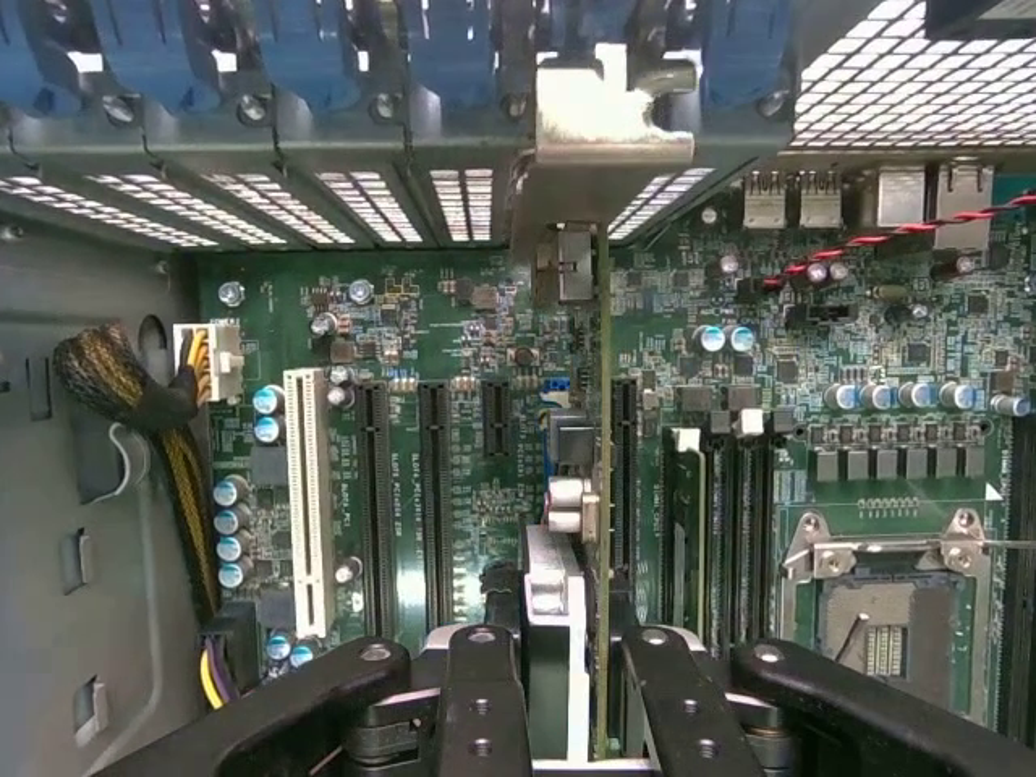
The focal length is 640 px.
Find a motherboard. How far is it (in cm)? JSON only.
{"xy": [811, 441], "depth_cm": 21.7}
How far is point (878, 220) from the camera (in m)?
0.185
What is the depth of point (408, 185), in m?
0.125
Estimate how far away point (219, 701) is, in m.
0.181
